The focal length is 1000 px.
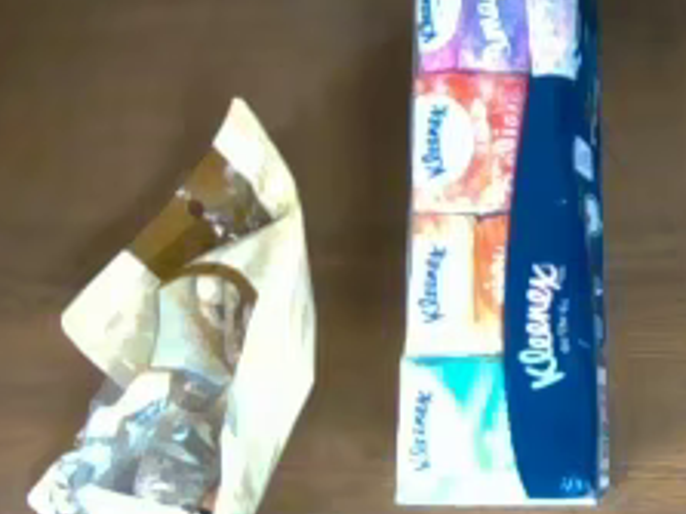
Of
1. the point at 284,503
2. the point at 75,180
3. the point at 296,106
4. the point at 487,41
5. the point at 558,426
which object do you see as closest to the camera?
the point at 558,426

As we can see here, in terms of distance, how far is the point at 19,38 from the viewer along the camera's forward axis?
0.536 metres

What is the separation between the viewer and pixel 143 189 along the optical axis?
493mm

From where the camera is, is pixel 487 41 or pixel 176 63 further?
pixel 176 63

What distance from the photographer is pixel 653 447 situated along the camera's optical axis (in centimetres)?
38.9

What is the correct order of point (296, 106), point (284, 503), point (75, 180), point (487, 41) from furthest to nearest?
point (75, 180)
point (296, 106)
point (284, 503)
point (487, 41)

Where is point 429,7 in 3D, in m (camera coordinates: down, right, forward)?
(-0.099, 0.035, 0.393)

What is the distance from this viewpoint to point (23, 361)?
49.6 cm

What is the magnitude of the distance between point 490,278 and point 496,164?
0.043 meters

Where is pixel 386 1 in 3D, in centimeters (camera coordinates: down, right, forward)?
(-12.0, 2.1, 46.9)

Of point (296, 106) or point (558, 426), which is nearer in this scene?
point (558, 426)

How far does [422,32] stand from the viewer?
393 mm

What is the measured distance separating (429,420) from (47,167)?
25.2cm

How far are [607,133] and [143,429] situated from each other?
0.227m

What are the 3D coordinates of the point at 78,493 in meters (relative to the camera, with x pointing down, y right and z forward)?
(0.091, -0.100, 0.406)

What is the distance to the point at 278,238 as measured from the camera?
0.393 m

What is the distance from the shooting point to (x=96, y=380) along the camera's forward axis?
48.0 cm

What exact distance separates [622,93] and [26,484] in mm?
322

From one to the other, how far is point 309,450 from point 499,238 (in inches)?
5.34

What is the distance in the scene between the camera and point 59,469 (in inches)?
18.19

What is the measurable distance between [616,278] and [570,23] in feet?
0.353

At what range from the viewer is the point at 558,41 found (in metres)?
0.373

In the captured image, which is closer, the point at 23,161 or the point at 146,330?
the point at 146,330
